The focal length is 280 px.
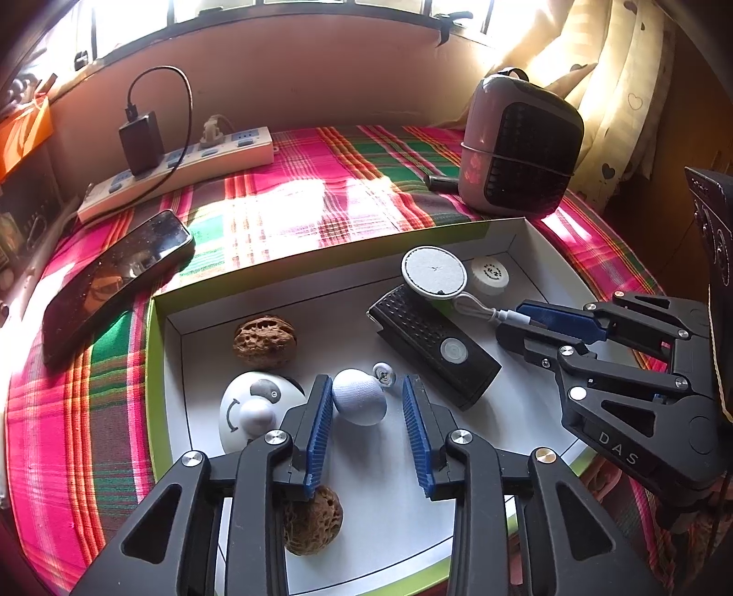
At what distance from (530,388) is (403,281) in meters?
0.10

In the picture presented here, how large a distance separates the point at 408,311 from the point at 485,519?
0.316 feet

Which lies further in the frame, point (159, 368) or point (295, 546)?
point (159, 368)

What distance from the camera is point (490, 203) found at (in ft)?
0.71

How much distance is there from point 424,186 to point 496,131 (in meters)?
0.10

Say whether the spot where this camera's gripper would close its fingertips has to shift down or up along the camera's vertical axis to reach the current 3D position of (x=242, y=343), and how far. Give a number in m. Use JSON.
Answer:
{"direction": "up", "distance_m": 0.021}

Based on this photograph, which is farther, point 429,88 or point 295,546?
point 429,88

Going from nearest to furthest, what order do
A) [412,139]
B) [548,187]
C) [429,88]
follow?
1. [548,187]
2. [412,139]
3. [429,88]

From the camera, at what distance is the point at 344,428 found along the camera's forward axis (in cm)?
11.8

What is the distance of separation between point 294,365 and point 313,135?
12.89 inches

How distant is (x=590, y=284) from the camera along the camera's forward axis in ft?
0.65

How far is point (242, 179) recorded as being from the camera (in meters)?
0.24

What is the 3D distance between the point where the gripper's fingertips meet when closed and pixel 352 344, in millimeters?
23

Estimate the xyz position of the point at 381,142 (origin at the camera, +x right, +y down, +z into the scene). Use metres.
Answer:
(0.020, -0.223, 0.325)

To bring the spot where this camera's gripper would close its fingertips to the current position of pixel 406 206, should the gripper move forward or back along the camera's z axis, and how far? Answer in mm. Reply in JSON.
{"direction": "forward", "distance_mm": 94}

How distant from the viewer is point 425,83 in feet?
1.22

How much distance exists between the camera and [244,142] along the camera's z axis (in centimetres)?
23.9

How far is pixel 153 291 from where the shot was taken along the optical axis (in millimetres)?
151

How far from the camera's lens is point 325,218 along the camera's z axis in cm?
20.5

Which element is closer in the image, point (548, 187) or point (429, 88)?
point (548, 187)

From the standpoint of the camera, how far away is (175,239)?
0.17 metres

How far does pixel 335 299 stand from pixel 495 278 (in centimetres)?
9.5

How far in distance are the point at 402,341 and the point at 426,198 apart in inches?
6.42

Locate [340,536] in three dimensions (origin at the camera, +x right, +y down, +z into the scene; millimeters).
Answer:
(-11, 92, 88)

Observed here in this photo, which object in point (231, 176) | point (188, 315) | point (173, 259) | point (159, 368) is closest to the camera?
point (159, 368)

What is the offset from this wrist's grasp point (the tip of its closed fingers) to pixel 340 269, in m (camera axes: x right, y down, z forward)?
(-0.014, -0.057, 0.016)

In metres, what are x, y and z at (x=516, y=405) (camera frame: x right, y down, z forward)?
(0.080, 0.050, 0.129)
